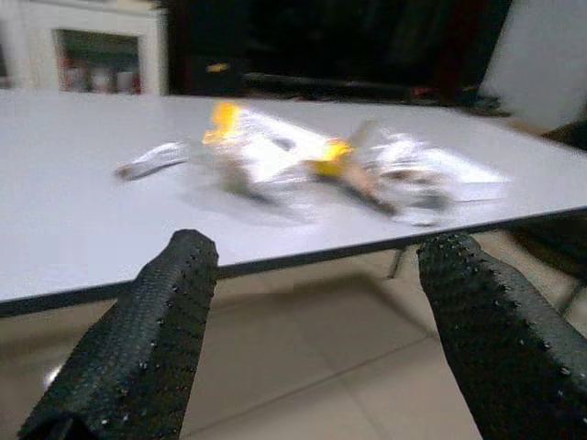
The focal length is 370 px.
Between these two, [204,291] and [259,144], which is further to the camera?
[259,144]

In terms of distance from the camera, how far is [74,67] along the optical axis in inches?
46.48

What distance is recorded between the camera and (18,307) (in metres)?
0.255

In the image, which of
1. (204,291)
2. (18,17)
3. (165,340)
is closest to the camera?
(165,340)

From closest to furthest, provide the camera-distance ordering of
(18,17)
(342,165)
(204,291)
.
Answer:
(204,291)
(342,165)
(18,17)

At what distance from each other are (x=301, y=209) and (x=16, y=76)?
1.112 meters

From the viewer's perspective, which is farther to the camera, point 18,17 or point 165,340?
point 18,17

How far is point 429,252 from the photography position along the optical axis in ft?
0.354

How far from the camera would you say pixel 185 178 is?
462 mm

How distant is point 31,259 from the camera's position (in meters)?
0.288

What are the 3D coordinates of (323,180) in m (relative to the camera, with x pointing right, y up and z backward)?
(0.040, 0.048, -0.514)

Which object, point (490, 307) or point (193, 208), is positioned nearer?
point (490, 307)

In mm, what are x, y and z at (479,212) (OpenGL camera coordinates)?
(247, 4, -497)

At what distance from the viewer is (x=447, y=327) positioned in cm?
8.9

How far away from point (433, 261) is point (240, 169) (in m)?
0.335

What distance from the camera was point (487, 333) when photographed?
7.3 cm

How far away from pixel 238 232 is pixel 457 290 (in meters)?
0.295

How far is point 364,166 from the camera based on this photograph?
49.5 centimetres

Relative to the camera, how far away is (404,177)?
463mm

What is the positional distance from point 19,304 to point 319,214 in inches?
11.11

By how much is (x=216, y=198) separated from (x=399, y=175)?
8.80 inches

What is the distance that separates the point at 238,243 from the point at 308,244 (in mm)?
68

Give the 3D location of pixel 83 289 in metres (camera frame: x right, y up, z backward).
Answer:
(-0.152, -0.054, -0.269)
